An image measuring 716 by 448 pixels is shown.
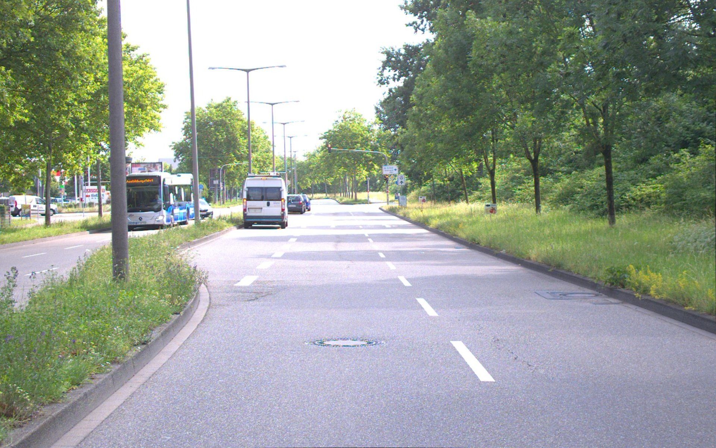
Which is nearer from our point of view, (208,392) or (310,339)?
(208,392)

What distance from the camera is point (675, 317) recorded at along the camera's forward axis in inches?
660

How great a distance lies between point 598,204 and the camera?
50.3m

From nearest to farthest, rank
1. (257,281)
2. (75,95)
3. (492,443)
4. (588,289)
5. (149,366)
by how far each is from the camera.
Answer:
1. (492,443)
2. (149,366)
3. (588,289)
4. (257,281)
5. (75,95)

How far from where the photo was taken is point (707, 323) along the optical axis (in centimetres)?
1539

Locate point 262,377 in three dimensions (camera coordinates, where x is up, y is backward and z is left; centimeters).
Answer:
(-136, -1108, 81)

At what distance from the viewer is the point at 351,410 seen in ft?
31.1

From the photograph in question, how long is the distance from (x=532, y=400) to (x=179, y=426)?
2.86 m

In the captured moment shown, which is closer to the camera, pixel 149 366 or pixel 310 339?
pixel 149 366

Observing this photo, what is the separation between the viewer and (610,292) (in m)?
21.1

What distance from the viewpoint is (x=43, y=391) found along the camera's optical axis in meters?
8.65

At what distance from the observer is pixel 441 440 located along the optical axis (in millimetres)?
8270

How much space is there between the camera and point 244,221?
60598 millimetres

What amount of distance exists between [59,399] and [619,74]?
2106 cm

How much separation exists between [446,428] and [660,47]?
1761 cm

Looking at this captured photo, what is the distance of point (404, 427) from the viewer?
8.75 m

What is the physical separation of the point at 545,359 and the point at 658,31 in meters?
13.5

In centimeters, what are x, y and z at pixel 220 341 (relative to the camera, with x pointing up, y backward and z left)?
(-131, -1378, 146)

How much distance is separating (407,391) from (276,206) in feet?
170

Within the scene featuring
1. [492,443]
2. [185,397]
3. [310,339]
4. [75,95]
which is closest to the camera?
[492,443]

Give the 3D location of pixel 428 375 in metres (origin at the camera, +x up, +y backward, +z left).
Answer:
(-1.38, -11.38, -0.65)

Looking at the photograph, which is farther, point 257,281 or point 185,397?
point 257,281

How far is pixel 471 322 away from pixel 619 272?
5.62 metres
